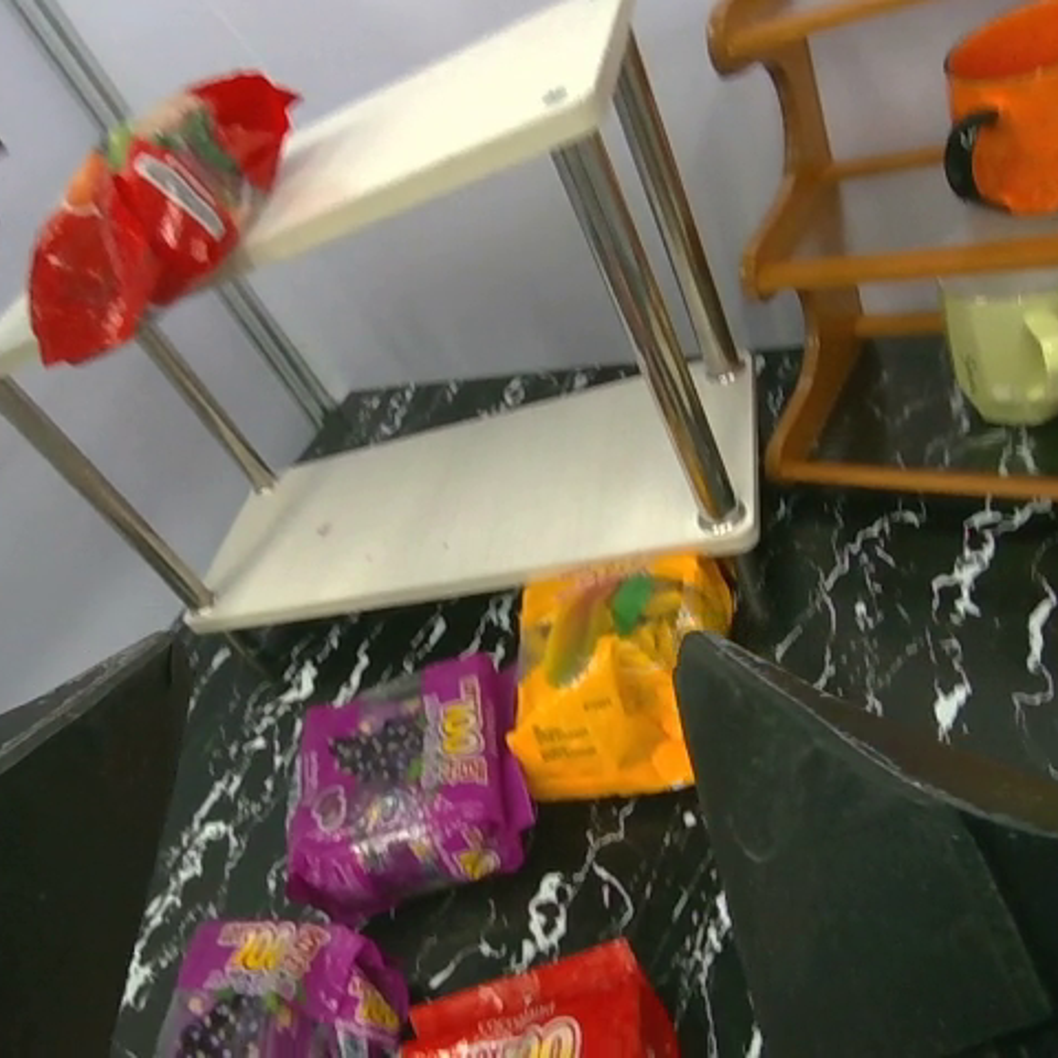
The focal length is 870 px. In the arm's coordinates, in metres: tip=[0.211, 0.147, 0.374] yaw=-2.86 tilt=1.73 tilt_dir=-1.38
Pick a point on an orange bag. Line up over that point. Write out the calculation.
Orange bag: at (594, 732)
Where the gripper would land: below the image
Error right in the image ~ -0.055 m
Error up in the image ~ 0.210 m
Image right, in the arm's axes = (cos(yaw), sin(yaw)) = (cos(-2.86), sin(-2.86)) = (-0.961, -0.278)
Image up, in the arm's axes = (-sin(yaw), cos(yaw)) = (0.278, -0.961)
Move = error right * image right + error up * image up = -0.055 * (-0.961, -0.278) + 0.210 * (0.278, -0.961) = (0.111, -0.187) m
Goal = tip + move = (0.211, 0.147) + (0.111, -0.187) = (0.322, -0.040) m
Length of the move = sqrt(0.111**2 + (-0.187)**2) = 0.217 m
Lined up to begin with (within 0.02 m)? 0.217 >= 0.02, so no
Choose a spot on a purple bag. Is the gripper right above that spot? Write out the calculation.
Purple bag: at (413, 803)
Where the gripper would land: below the image
Error right in the image ~ -0.166 m
Error up in the image ~ 0.191 m
Image right, in the arm's axes = (cos(yaw), sin(yaw)) = (cos(-2.86), sin(-2.86)) = (-0.961, -0.278)
Image up, in the arm's axes = (-sin(yaw), cos(yaw)) = (0.278, -0.961)
Move = error right * image right + error up * image up = -0.166 * (-0.961, -0.278) + 0.191 * (0.278, -0.961) = (0.213, -0.137) m
Goal = tip + move = (0.211, 0.147) + (0.213, -0.137) = (0.424, 0.010) m
Length of the move = sqrt(0.213**2 + (-0.137)**2) = 0.253 m
Lined up (within 0.02 m)? 0.253 >= 0.02, so no
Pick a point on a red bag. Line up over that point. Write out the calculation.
Red bag: at (157, 203)
Where the gripper would land: below the image
Error right in the image ~ -0.142 m
Error up in the image ~ 0.352 m
Image right, in the arm's axes = (cos(yaw), sin(yaw)) = (cos(-2.86), sin(-2.86)) = (-0.961, -0.278)
Image up, in the arm's axes = (-sin(yaw), cos(yaw)) = (0.278, -0.961)
Move = error right * image right + error up * image up = -0.142 * (-0.961, -0.278) + 0.352 * (0.278, -0.961) = (0.234, -0.299) m
Goal = tip + move = (0.211, 0.147) + (0.234, -0.299) = (0.445, -0.152) m
Length of the move = sqrt(0.234**2 + (-0.299)**2) = 0.380 m
Lined up to begin with (within 0.02 m)? 0.380 >= 0.02, so no
